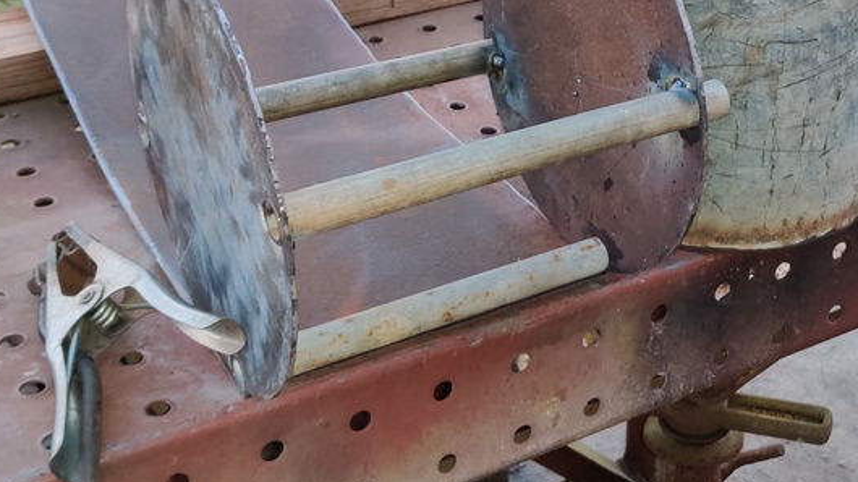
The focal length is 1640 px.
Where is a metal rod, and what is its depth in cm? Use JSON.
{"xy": [499, 159], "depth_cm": 92.7}
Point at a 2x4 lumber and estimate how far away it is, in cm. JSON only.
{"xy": [28, 73], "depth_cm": 133.7}
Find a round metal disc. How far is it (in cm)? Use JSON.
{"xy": [212, 164], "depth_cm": 93.6}
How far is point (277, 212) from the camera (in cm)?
84.5
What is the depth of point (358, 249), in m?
1.094
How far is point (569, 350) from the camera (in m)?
1.054
